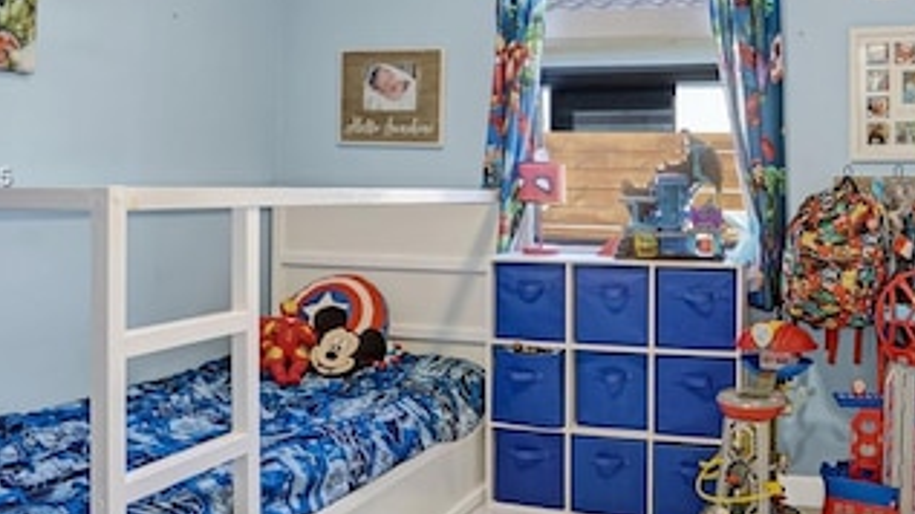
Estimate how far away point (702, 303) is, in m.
3.037
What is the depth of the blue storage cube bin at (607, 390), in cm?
313.3
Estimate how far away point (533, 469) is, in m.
3.209
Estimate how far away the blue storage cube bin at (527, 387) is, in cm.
320.3
